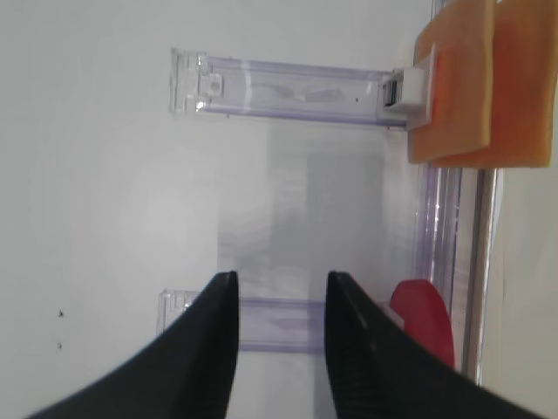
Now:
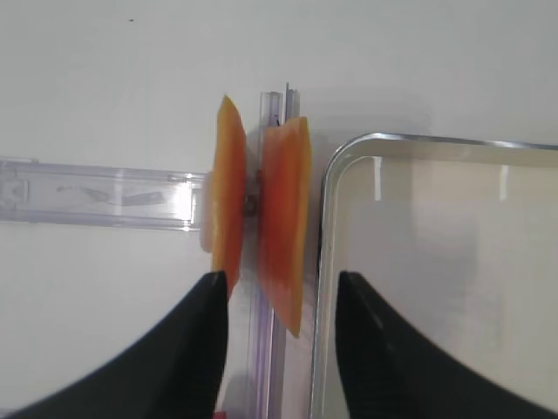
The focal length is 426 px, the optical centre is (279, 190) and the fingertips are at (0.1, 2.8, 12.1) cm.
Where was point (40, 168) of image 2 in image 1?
[232, 64]
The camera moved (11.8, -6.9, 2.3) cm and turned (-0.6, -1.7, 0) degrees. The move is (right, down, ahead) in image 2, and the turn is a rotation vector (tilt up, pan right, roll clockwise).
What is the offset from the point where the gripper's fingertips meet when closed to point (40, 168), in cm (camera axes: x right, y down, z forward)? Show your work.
In image 1: (232, 64)
Lens distortion: small
Corrected for the turn = (232, 64) rotated by (0.6, 1.7, 0) degrees = (245, 59)
Parallax in x = 245 − 40 = 205 px
Pixels from centre = 245 − 279 = -34 px
Depth = (focal length × move right − pixels from centre × move ahead) ÷ parallax = (426 × 11.8 − (-34) × 2.3) ÷ 205 = (5026.8 − (-78.2)) ÷ 205 = 5105 ÷ 205 = 24.9 cm
Right of the camera ≈ -13.8 cm
Down from the camera ≈ -1.2 cm
Offset = (right, down, depth) − fingertips = (-13.8, -1.2, 24.9) − (0.1, 2.8, 12.1) = (-13.9, -4.0, 12.8) cm
Would closing now pinch that exact spot? no
